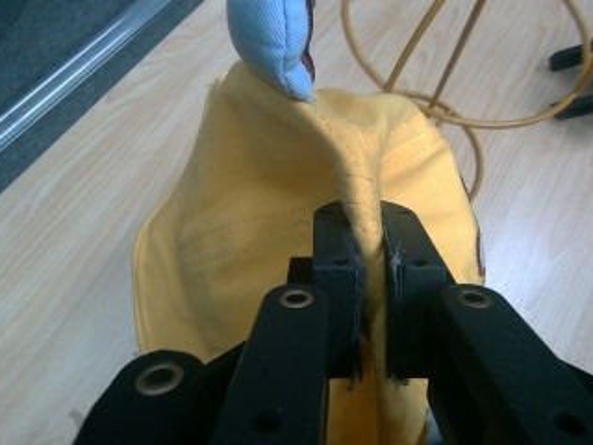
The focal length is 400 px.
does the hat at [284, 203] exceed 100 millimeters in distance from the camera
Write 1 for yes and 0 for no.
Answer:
1
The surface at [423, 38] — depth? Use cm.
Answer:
46.5 centimeters
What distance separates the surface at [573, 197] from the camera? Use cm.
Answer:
39.7 centimeters
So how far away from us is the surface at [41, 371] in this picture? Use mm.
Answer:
349 millimeters
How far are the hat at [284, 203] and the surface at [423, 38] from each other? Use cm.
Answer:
41.1 centimeters
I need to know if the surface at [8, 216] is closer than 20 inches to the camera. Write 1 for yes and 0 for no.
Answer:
1
